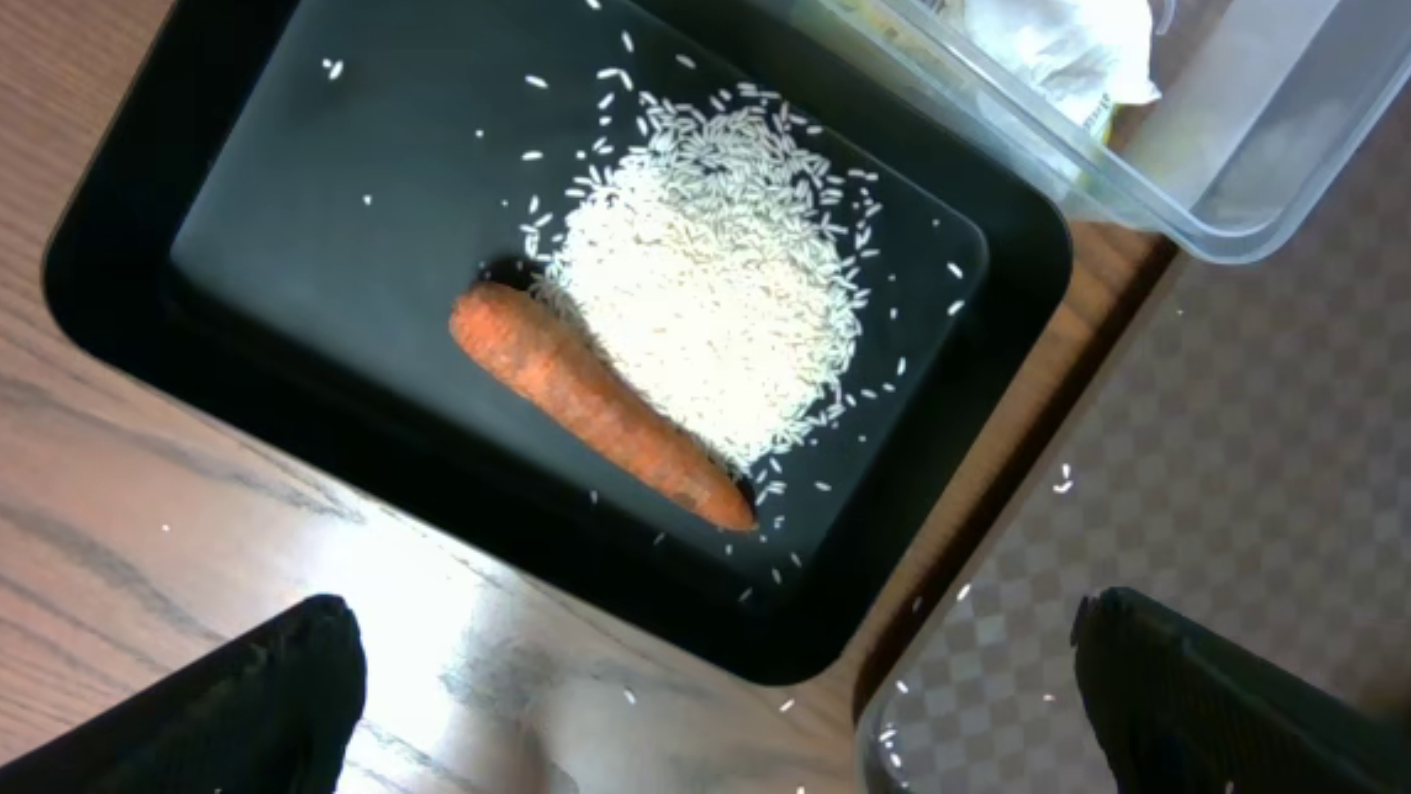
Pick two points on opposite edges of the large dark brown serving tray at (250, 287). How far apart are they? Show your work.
True span ≈ 27.2 cm
Edge pixels: (159, 38), (970, 440)
Span in the image = √((970 - 159)² + (440 - 38)²) = 905 px
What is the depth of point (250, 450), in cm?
27.6
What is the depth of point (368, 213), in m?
0.268
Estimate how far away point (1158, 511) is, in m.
0.319
